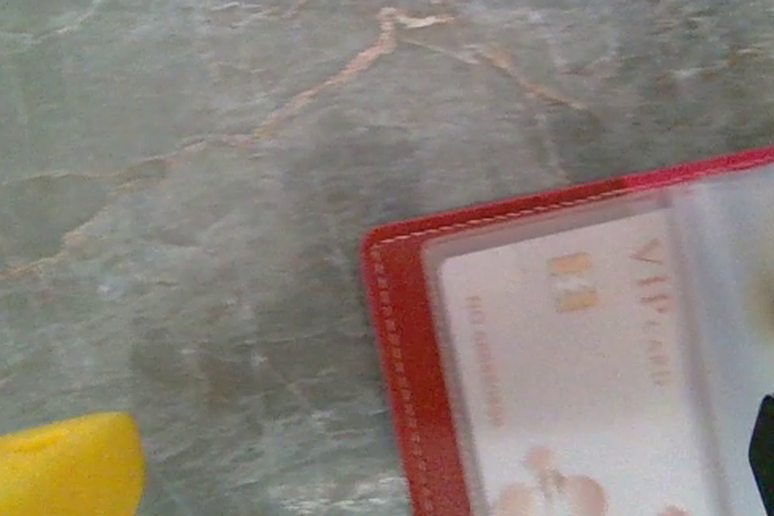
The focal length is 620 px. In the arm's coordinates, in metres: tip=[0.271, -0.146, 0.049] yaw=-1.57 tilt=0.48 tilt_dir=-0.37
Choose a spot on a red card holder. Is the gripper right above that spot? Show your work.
Red card holder: at (398, 269)
Where the gripper would land: (413, 359)
Error right in the image: about -0.003 m
Error up in the image: about 0.019 m
Image right, in the arm's axes = (cos(yaw), sin(yaw)) = (cos(-1.57), sin(-1.57)) = (0.001, -1.000)
Image up, in the arm's axes = (-sin(yaw), cos(yaw)) = (1.000, 0.001)
Move = error right * image right + error up * image up = -0.003 * (0.001, -1.000) + 0.019 * (1.000, 0.001) = (0.019, 0.003) m
Goal = tip + move = (0.271, -0.146) + (0.019, 0.003) = (0.290, -0.143) m
Distance to move = sqrt(0.019^2 + 0.003^2) = 0.019 m
Lined up (within 0.02 m)? 0.019 < 0.02, so yes
